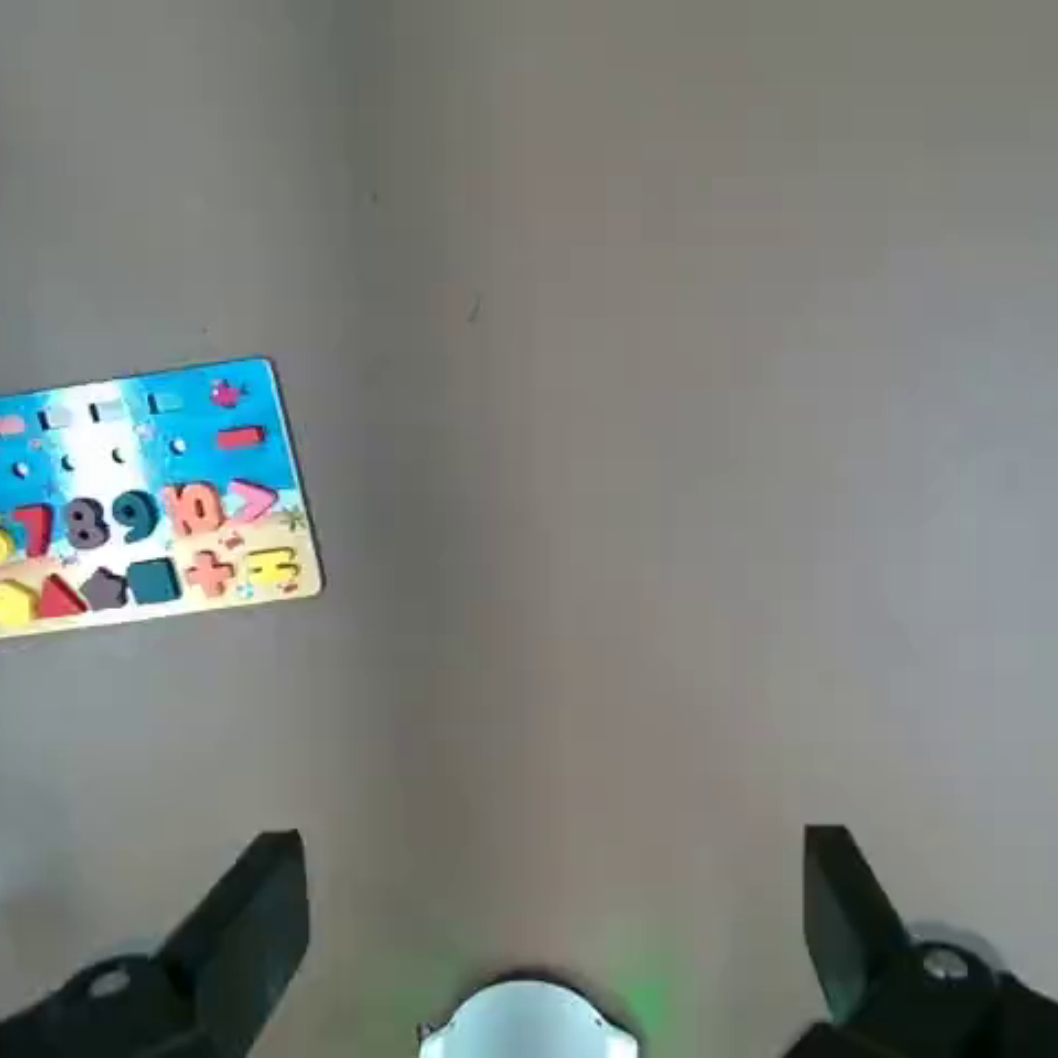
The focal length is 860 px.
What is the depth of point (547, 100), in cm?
56.3
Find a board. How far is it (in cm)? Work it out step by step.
Position in the image: (137, 497)
Edges: (80, 386), (113, 622)
Size in pixels = sqrt((113 - 80)**2 + (622 - 386)**2) = 238 px
True size ~ 17.7 cm
Depth = focal length * true size / size in pixels = 860 * 17.7 / 238 = 64.0 cm
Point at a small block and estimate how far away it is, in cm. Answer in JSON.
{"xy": [153, 578], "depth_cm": 63.8}
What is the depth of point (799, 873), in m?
0.698
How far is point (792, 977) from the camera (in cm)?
72.1
